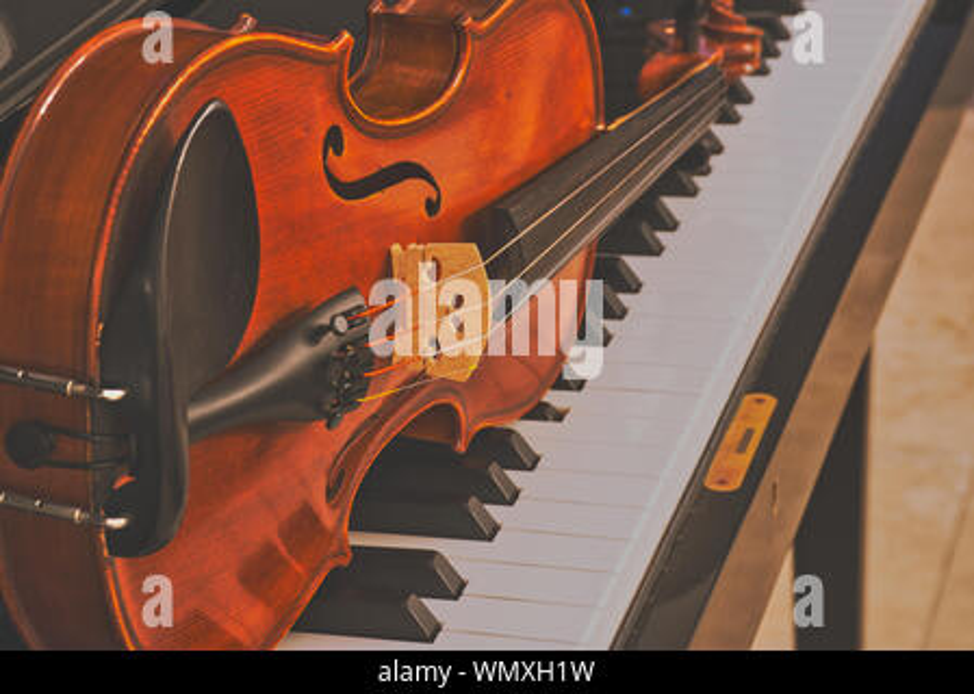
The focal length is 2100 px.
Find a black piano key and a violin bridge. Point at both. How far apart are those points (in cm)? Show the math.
Black piano key: pixel (434, 476), depth ≈ 73.5 cm
Violin bridge: pixel (443, 309), depth ≈ 69.9 cm
Gap across the image ≈ 5.8 cm
Depth gap = 73.5 - 69.9 = 3.6 cm
Straight-line distance = √(gap across the image² + depth gap²) = √(5.8² + 3.6²) = 6.8 cm
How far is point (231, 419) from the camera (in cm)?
60.7
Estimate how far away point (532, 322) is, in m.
0.788
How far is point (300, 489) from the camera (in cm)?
65.2
